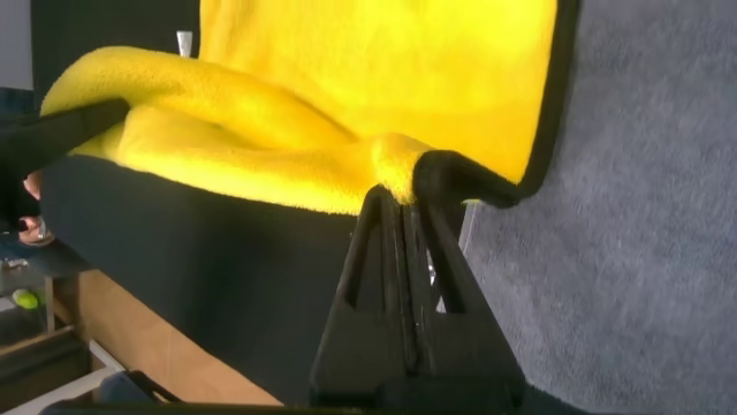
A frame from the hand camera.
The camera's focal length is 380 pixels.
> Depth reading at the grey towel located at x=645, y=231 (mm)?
179 mm.
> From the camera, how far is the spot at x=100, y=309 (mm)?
1961 mm.
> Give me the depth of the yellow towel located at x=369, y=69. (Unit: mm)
236 mm.
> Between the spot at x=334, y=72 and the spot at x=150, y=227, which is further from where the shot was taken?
The spot at x=150, y=227.
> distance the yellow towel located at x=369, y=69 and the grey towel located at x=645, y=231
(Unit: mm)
176 mm.
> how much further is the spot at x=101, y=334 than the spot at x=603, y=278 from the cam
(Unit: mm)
1794 mm.
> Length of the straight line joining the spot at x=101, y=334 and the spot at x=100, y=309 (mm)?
145 mm.
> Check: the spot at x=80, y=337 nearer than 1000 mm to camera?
No.
